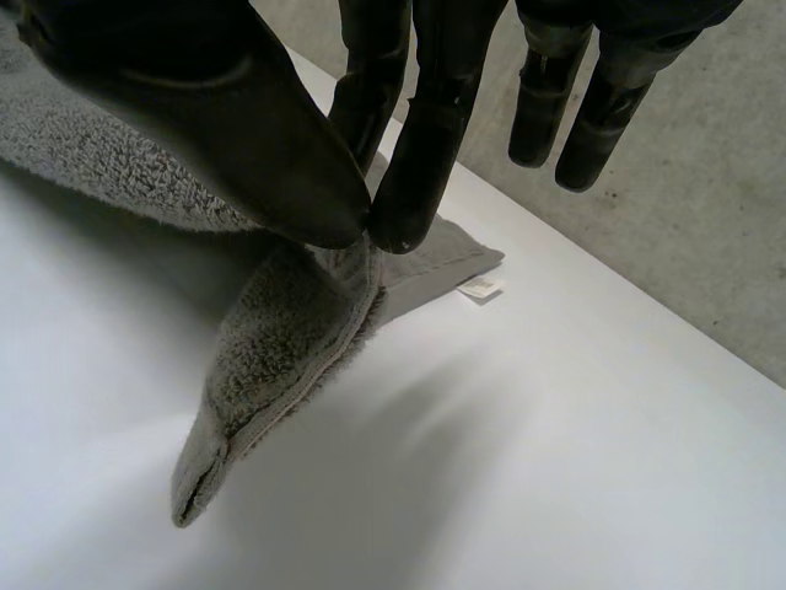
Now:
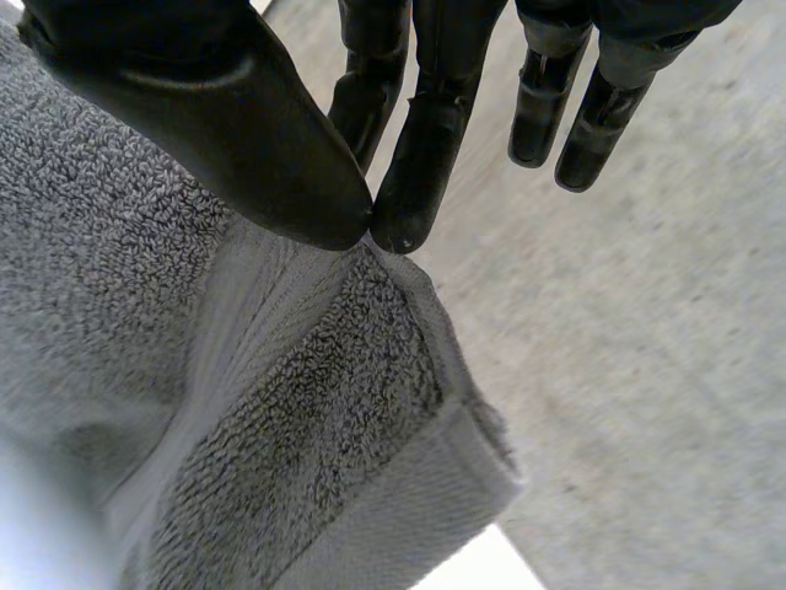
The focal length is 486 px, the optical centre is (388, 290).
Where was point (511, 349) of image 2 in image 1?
[682, 141]
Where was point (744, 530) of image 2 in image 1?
out of view
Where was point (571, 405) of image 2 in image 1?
[774, 181]
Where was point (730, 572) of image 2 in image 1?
out of view
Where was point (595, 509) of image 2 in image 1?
out of view
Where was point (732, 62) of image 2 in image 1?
out of view
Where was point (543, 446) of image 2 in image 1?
[743, 236]
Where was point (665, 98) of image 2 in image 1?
out of view
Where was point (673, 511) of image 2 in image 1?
out of view
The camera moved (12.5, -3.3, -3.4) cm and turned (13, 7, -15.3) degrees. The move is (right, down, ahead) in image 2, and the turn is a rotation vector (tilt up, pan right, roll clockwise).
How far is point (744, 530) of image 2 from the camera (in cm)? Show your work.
Same point in image 1: out of view, so can't triangulate
Depth by eye ~ 50.8 cm
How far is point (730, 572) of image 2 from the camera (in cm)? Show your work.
Same point in image 1: out of view, so can't triangulate
Depth by eye ~ 51.0 cm
